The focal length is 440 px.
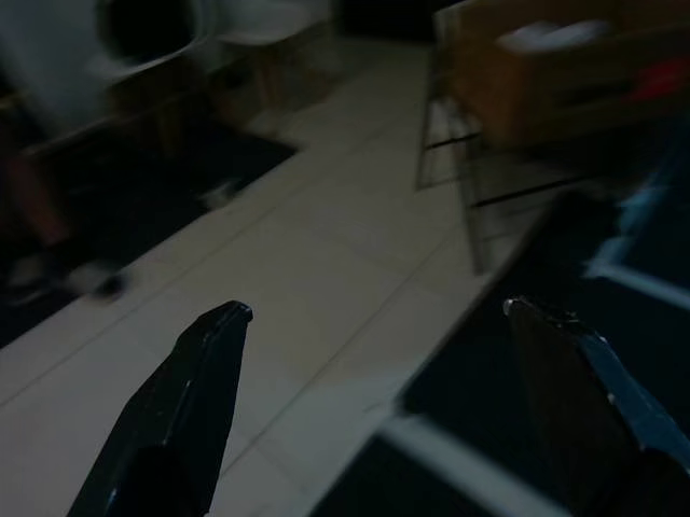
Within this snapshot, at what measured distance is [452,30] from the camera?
901 millimetres

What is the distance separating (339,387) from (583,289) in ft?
2.022

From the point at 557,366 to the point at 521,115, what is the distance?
32.62 inches

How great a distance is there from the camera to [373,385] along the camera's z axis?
0.948 m

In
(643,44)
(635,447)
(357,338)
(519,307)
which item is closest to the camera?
(635,447)

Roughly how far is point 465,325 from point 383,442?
32.2 centimetres

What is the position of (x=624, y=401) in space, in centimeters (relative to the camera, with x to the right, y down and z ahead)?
(4.3, 2.2, 6.8)

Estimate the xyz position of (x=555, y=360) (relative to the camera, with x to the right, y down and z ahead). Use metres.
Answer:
(0.040, 0.020, 0.085)

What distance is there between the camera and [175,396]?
2.80 inches

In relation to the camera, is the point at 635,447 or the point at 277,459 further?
the point at 277,459

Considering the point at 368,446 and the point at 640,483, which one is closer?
the point at 640,483

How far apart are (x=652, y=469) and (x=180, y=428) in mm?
70

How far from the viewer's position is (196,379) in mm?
75

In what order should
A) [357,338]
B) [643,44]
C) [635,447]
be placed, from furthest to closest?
1. [357,338]
2. [643,44]
3. [635,447]

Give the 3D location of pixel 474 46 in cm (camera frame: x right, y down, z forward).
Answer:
(24.1, -40.1, 84.6)

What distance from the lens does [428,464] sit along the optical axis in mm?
826

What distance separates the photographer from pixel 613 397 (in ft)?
0.225

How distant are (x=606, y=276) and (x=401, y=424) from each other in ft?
2.020

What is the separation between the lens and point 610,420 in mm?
69

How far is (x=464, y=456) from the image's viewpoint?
83.2cm

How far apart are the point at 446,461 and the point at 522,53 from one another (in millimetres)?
755

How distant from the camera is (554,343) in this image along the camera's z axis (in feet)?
0.282
